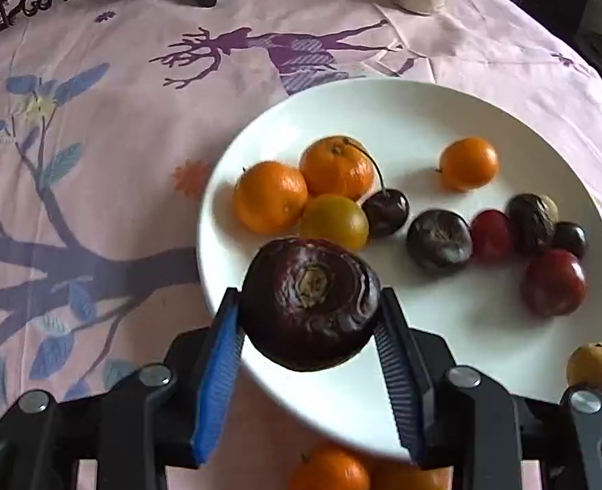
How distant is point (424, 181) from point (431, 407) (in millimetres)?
217

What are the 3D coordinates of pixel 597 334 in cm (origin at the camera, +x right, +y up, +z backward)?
(16.8, -5.7, -19.1)

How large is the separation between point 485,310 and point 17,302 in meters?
0.281

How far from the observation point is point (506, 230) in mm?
224

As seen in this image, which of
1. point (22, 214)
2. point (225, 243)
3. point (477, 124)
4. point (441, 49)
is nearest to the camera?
point (225, 243)

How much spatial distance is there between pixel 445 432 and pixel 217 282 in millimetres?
146

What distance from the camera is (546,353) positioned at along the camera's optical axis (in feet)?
0.676

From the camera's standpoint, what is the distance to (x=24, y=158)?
0.272 metres

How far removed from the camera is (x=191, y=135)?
28.2cm

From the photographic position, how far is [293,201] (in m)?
0.221

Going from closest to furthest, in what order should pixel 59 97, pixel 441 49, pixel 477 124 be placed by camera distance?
1. pixel 477 124
2. pixel 59 97
3. pixel 441 49

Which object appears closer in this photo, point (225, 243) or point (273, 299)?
point (273, 299)

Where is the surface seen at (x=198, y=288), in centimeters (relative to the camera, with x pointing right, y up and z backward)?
(-5.7, -2.5, -22.7)

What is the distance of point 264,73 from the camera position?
0.327 m

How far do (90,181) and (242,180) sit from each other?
12.3cm

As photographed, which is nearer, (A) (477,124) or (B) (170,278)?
(B) (170,278)

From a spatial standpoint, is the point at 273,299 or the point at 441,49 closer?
the point at 273,299

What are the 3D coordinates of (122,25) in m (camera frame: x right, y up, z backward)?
(-0.196, 0.231, -0.376)

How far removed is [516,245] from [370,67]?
0.660ft

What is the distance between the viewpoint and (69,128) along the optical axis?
0.287 metres

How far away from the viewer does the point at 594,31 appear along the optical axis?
1124 mm

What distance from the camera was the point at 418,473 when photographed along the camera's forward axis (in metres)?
0.155

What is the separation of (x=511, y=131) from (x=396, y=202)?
0.124 meters
